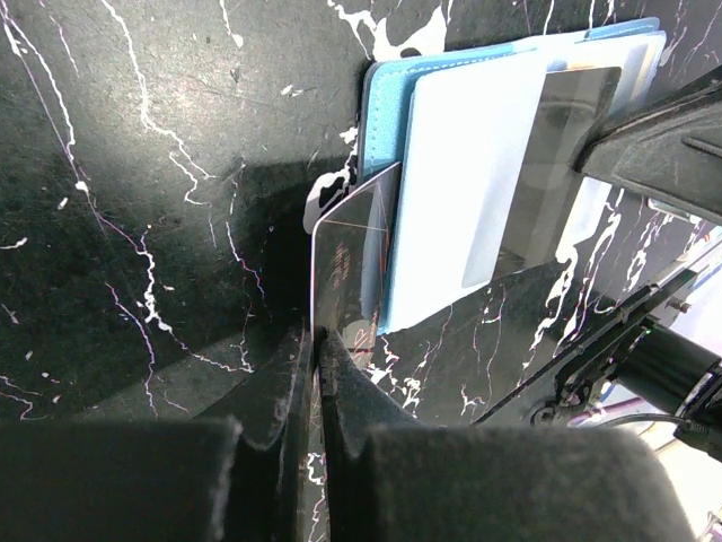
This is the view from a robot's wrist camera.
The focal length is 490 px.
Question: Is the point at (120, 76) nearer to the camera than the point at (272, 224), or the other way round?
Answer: Should be the point at (120, 76).

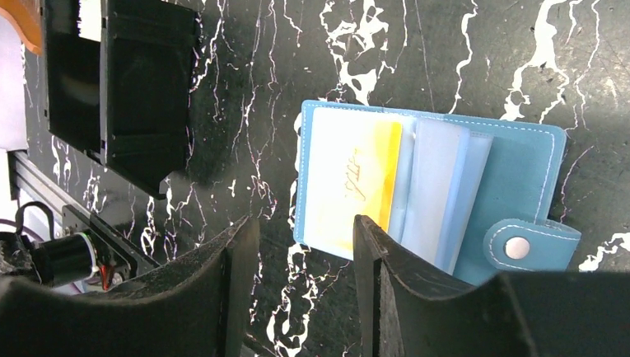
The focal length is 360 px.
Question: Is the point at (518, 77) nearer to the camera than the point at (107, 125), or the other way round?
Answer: Should be the point at (518, 77).

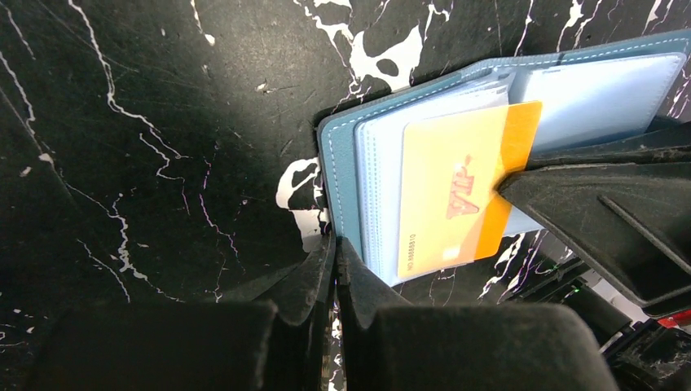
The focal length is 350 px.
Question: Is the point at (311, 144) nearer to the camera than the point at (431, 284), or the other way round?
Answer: Should be the point at (311, 144).

